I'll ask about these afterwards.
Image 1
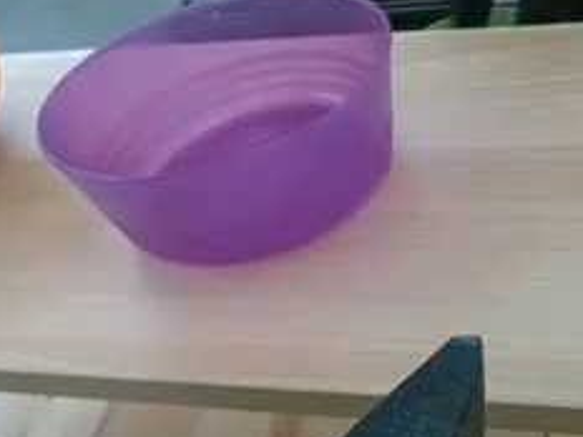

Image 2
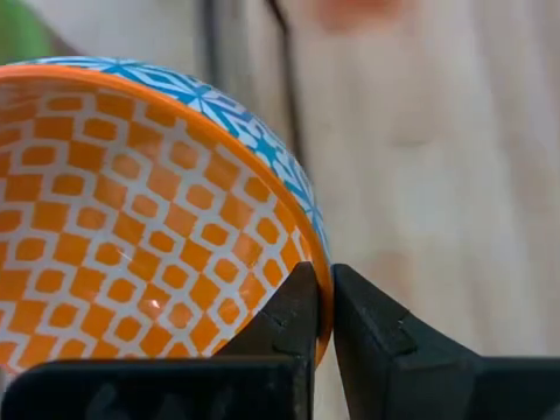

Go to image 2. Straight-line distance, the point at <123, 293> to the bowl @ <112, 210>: 3cm.
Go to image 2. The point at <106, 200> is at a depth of 15cm.
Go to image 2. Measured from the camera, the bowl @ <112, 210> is 15cm away.
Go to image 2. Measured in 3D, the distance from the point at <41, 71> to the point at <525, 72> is 36cm.
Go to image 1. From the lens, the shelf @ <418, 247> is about 25cm away.
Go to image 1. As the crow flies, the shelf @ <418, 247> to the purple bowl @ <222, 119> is 12cm.
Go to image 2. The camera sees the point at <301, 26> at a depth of 38cm.
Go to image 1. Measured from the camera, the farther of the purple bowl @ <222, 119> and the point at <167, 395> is the purple bowl @ <222, 119>.
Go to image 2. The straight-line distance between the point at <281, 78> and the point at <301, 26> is 6cm.
